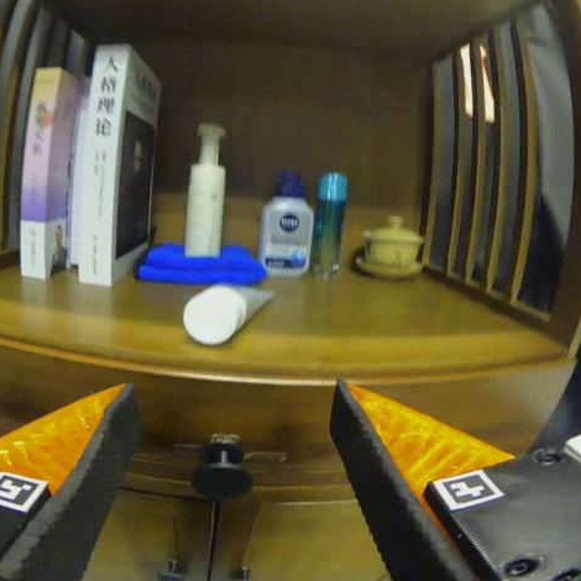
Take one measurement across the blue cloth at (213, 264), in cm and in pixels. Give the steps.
Actual size ≈ 12.3 cm
Opposite edges: (141, 263), (262, 265)
Size in the image = √((262 - 141)² + (265 - 263)²) = 121 px
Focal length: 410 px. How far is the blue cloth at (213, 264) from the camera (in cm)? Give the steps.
Depth = focal length × actual size / size in the image = 410 × 12.3 / 121 = 41.7 cm
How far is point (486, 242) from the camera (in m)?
0.37
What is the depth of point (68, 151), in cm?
37.2
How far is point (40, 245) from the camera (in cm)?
34.7
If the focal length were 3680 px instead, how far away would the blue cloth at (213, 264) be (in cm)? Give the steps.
Depth = focal length × actual size / size in the image = 3680 × 12.3 / 121 = 374.1 cm
